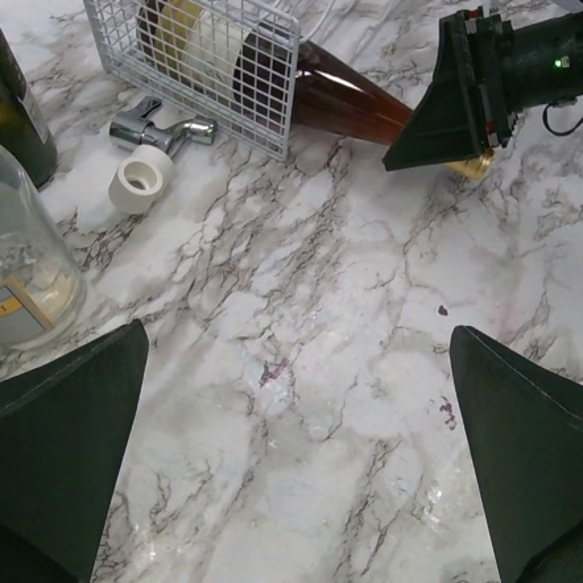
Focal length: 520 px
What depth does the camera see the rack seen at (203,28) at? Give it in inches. I'd estimate 16.5 in.
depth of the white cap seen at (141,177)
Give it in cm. 39.9 cm or so.
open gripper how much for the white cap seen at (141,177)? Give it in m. Maybe 0.036 m.
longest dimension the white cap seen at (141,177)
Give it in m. It's 0.058 m long.
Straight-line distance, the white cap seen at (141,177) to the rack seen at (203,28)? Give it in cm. Roughly 13.4 cm.
